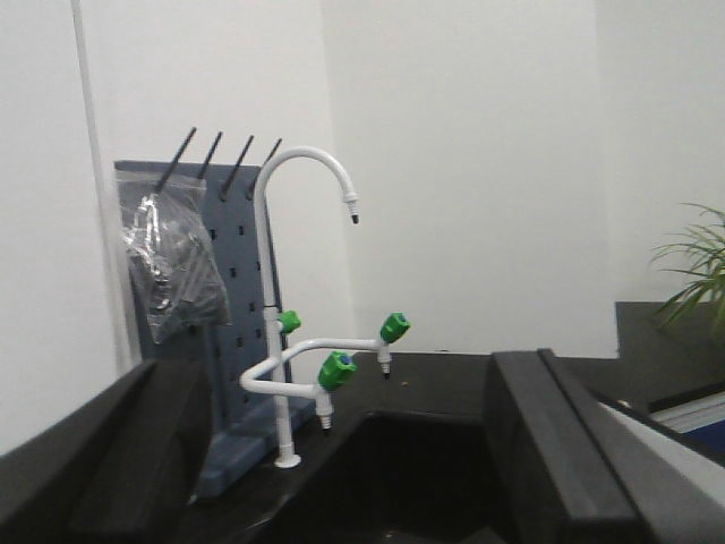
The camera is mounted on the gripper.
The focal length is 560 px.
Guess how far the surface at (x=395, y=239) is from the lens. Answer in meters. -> Approximately 1.543 meters.
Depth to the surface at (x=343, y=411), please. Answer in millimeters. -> Around 1195 millimeters.
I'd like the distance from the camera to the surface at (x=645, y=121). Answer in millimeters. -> 1737 millimeters or so.
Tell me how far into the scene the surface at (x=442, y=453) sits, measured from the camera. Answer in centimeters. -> Roughly 111.2 centimeters from the viewpoint.
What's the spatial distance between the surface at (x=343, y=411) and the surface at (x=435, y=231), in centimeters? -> Straight line: 54.8 centimeters.
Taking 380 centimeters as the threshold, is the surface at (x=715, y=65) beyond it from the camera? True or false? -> False
